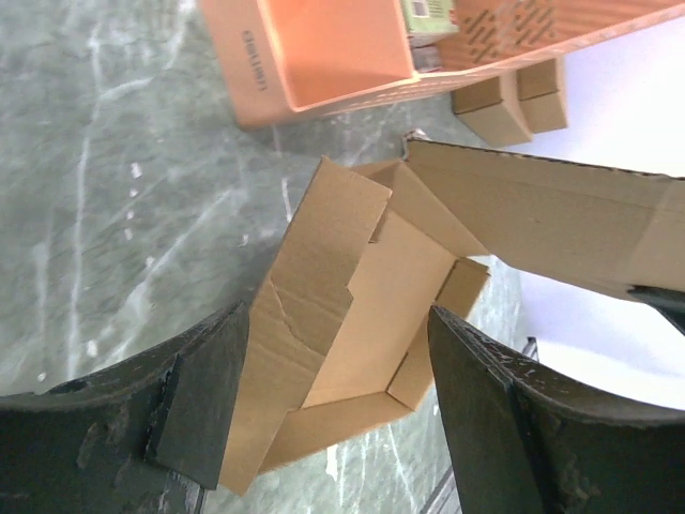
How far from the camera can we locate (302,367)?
0.510 ft

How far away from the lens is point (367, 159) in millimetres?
368

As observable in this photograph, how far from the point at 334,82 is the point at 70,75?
153 millimetres

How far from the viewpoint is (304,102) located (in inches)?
11.48

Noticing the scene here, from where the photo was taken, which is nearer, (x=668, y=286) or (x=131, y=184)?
(x=131, y=184)

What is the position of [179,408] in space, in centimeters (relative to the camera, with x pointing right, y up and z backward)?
(-3.3, -3.0, -8.5)

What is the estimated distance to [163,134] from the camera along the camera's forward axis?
209 mm

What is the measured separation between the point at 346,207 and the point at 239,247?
11.1 cm

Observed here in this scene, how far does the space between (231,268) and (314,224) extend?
3.98 inches

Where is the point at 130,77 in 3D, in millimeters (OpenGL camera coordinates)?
(-100, 86, -197)

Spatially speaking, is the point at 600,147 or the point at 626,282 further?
the point at 600,147

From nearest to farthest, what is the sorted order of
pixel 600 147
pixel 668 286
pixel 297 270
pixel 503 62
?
pixel 297 270 → pixel 668 286 → pixel 503 62 → pixel 600 147

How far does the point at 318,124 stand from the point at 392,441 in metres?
0.272

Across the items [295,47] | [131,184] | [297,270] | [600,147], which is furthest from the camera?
[600,147]

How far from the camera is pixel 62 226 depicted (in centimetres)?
17.0

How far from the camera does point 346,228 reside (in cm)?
15.2

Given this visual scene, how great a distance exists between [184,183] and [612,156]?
2.444 ft

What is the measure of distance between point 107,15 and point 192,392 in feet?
0.617

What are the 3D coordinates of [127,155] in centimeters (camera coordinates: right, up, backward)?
(-9.9, 4.8, -19.4)

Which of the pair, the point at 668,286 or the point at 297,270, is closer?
the point at 297,270

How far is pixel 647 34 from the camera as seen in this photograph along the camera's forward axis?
65.6 centimetres

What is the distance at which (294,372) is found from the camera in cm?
15.6

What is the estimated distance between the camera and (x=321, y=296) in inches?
6.06
